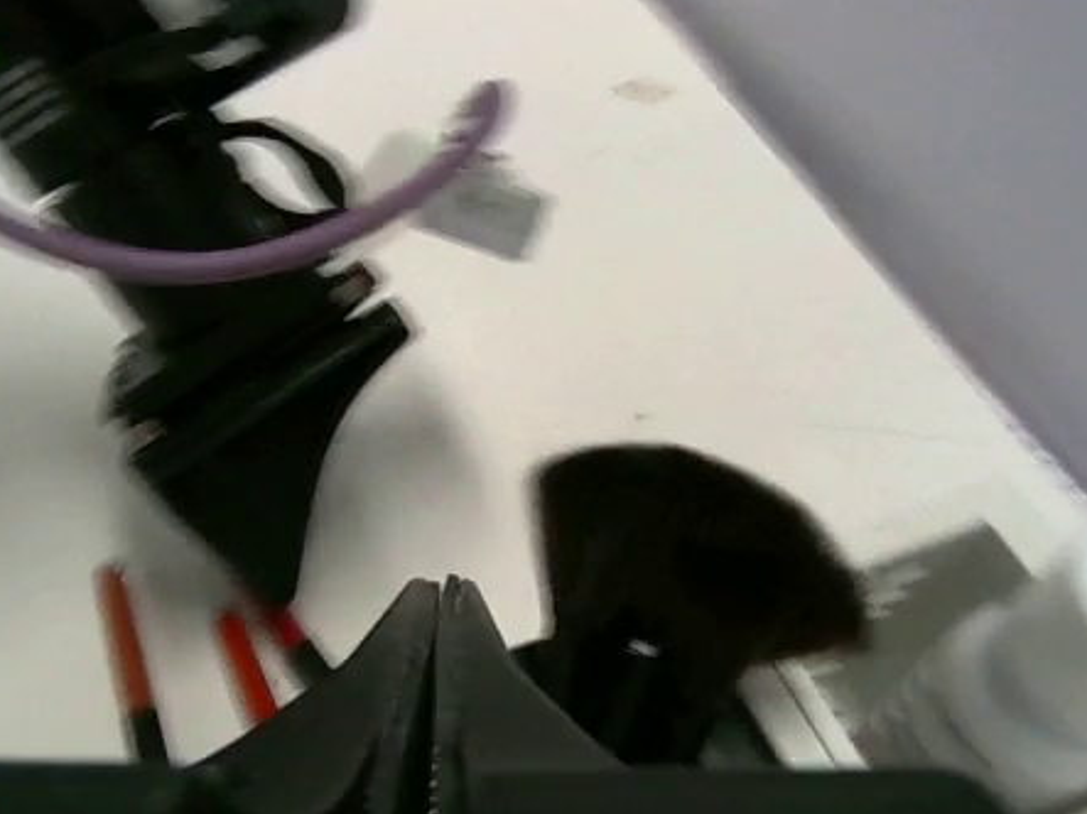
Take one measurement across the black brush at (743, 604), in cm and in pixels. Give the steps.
True span ≈ 6.5 cm
Endpoints: (549, 602), (863, 606)
Span in pixels = √((863 - 549)² + (606 - 602)²) = 314 px
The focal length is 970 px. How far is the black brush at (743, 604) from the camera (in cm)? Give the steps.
Distance from the camera = focal length × true span / span in pixels = 970 × 6.5 / 314 = 20.1 cm
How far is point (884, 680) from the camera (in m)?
0.29
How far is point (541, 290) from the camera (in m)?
0.49
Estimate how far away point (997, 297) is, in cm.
47.3
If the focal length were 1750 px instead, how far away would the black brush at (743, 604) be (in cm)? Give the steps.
Distance from the camera = focal length × true span / span in pixels = 1750 × 6.5 / 314 = 36.2 cm
